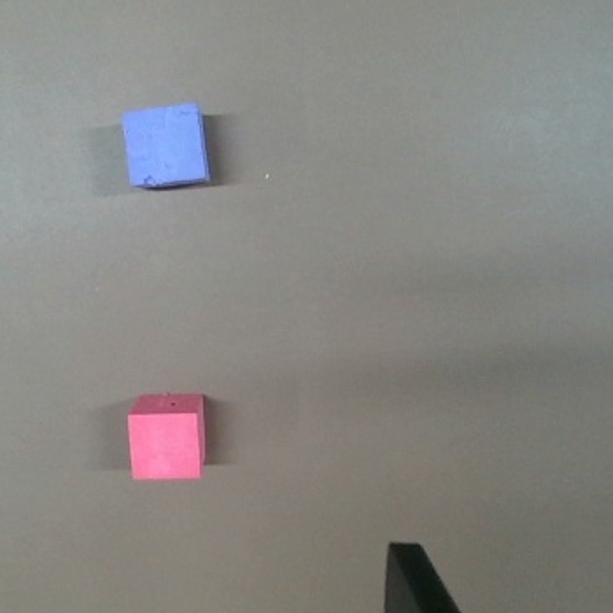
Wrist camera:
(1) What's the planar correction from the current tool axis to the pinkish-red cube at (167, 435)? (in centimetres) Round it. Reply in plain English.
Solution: The sideways and vertical offset from the gripper's axis to the pinkish-red cube at (167, 435) is 4cm to the left and 7cm down.
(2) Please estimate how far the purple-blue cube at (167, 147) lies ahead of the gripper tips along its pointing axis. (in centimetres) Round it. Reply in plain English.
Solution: The purple-blue cube at (167, 147) lies ahead of the gripper tips, along the gripper axis, by 39cm.
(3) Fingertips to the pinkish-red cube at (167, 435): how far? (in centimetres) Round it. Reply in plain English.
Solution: Distance from the claw tips to the pinkish-red cube at (167, 435) is estimated at 42cm.
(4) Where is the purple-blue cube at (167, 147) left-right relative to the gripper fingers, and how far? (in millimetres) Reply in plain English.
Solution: The lateral move that lines the hand up with the purple-blue cube at (167, 147) is 40mm to the left.
